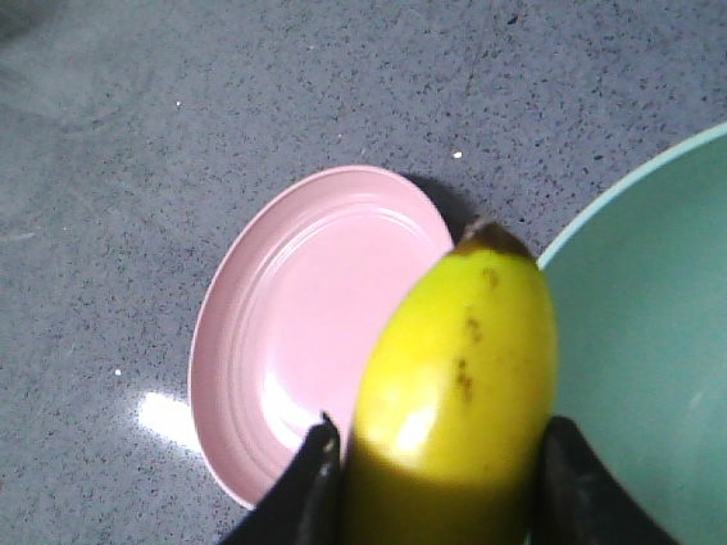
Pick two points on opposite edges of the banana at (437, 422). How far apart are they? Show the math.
True span: about 3.0 cm
Opposite edges: (356, 407), (539, 443)
Apparent span = sqrt((539 - 356)^2 + (443 - 407)^2) = 187 px
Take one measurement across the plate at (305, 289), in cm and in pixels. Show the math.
True span: about 19.5 cm
Opposite edges: (214, 476), (383, 169)
Apparent span = sqrt((383 - 214)^2 + (476 - 169)^2) = 350 px
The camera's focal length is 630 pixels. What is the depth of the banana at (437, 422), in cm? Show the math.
Depth = focal length * true span / apparent span = 630 * 3.0 / 187 = 10.1 cm
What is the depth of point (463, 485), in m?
0.094
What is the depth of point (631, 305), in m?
0.222
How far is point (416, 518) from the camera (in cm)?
9.3
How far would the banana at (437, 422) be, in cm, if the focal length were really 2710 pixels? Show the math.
Depth = focal length * true span / apparent span = 2710 * 3.0 / 187 = 43.5 cm
